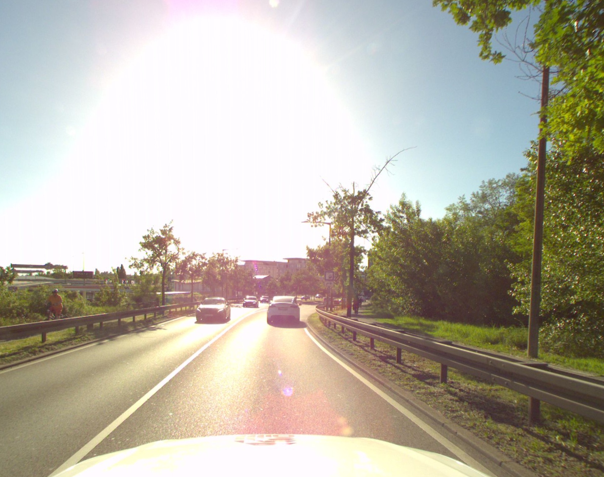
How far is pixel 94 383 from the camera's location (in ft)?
19.1

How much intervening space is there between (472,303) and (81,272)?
5669 centimetres

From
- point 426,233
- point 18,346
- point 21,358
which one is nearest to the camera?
point 21,358

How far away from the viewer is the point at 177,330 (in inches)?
614

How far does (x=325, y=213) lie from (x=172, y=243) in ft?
58.1

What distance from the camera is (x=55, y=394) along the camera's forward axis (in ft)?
16.6

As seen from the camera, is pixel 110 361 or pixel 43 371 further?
pixel 110 361

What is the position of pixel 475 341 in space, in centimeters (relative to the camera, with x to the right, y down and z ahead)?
(577, 345, 1276)

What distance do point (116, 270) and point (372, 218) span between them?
2210cm

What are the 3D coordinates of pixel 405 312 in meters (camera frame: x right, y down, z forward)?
(6.34, 4.62, 23.54)

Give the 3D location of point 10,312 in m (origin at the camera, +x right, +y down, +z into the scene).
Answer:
(-12.62, 3.06, 14.25)

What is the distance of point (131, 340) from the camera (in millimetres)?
11919

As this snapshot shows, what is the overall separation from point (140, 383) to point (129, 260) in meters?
21.2

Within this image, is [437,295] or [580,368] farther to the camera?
[437,295]

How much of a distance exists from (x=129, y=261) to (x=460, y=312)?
2109cm

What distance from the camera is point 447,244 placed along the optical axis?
23.1m

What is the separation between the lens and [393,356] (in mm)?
8711

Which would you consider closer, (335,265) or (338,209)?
(338,209)

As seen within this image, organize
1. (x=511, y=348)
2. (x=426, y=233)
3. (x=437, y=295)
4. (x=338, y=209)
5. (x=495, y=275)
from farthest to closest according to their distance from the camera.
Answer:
(x=426, y=233) → (x=437, y=295) → (x=495, y=275) → (x=338, y=209) → (x=511, y=348)

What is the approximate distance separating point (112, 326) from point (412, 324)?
48.4 feet

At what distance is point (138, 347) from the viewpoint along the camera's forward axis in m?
10.3

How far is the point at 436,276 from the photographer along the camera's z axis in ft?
65.3

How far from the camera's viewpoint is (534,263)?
9.73 metres
